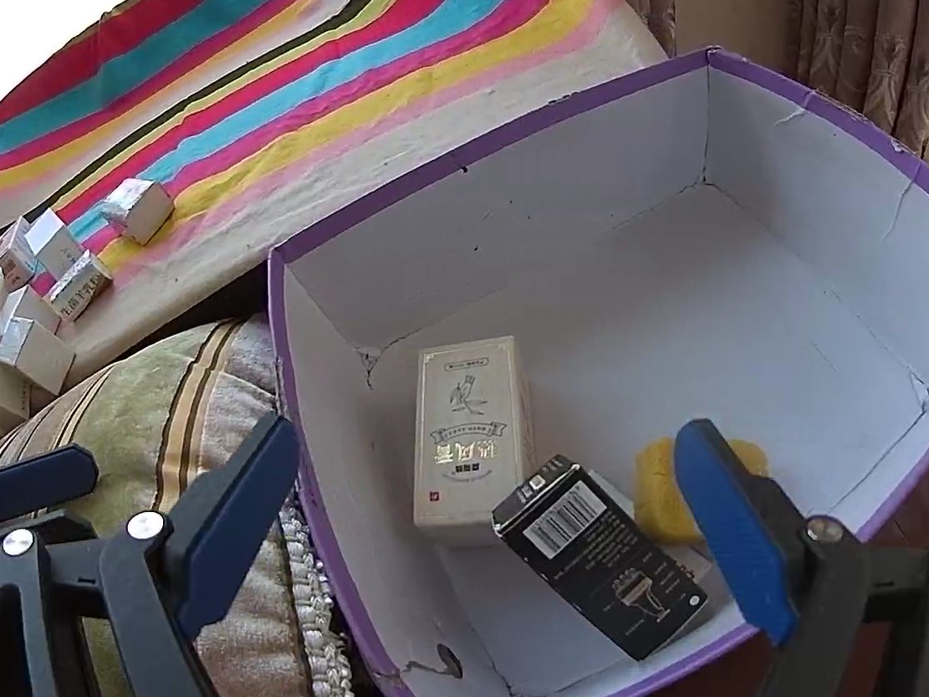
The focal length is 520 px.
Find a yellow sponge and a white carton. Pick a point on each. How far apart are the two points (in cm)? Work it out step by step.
Yellow sponge: pixel (656, 484), depth ≈ 20.9 cm
White carton: pixel (472, 426), depth ≈ 22.7 cm
Offset across the image ≈ 8.6 cm
Depth offset = 22.7 - 20.9 = 1.8 cm
Straight-line distance = √(offset across the image² + depth offset²) = √(8.6² + 1.8²) = 8.8 cm
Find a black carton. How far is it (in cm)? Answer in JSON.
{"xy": [598, 551], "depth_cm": 15.9}
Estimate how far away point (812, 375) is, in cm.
24.5
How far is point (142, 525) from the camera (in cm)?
6.5
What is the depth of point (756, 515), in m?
0.072
